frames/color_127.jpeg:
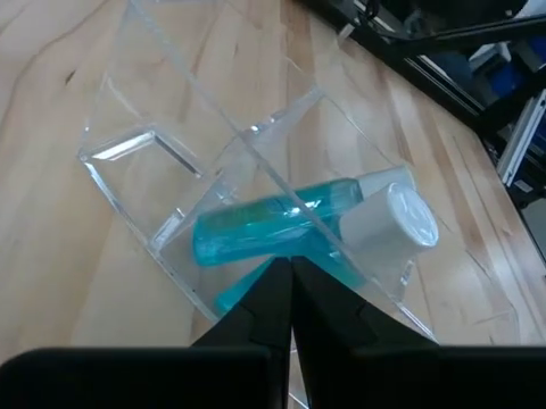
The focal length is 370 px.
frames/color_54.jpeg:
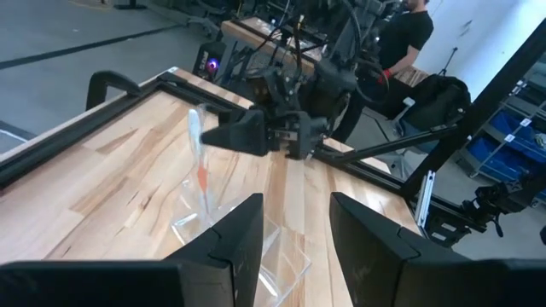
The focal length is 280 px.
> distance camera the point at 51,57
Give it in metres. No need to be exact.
2.11
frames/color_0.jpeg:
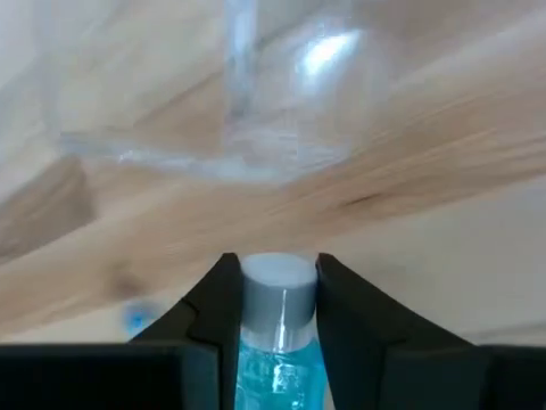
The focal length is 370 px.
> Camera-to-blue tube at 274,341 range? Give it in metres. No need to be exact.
0.09
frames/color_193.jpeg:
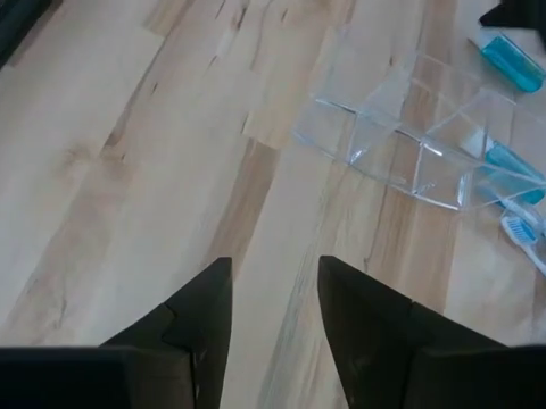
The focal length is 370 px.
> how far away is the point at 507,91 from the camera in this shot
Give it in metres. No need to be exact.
0.42
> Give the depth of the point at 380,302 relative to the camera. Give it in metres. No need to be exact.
0.08
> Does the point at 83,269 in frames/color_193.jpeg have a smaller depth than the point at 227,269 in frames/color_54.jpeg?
no
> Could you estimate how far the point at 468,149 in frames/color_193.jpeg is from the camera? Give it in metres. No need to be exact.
0.38
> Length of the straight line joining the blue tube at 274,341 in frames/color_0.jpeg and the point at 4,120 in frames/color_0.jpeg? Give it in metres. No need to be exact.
0.20
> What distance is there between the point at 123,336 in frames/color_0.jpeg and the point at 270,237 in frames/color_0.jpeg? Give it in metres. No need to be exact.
0.11
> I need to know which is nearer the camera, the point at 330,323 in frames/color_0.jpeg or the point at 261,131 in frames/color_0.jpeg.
point at 330,323 in frames/color_0.jpeg
